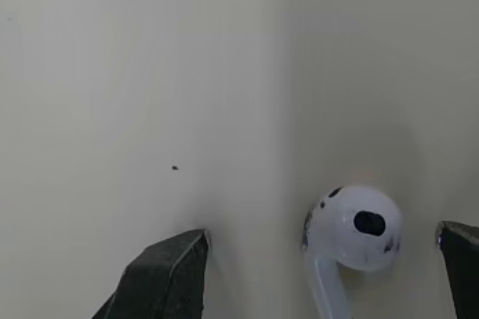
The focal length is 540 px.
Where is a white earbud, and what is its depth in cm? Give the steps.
Position in the image: (348, 245)
Opposite edges: (312, 293), (383, 192)
Apparent size = sqrt((383 - 312)^2 + (293 - 192)^2) = 123 px
Real size: about 2.3 cm
Distance = focal length * real size / apparent size = 540 * 2.3 / 123 = 10.1 cm
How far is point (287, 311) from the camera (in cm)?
10.7
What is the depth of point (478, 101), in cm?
9.8
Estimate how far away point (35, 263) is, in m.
0.10
